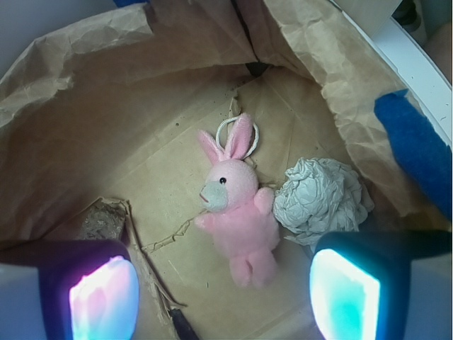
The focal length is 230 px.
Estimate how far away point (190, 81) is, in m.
0.178
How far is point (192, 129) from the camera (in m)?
0.186
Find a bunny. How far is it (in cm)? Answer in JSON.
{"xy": [241, 223], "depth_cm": 14.0}
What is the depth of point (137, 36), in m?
0.098
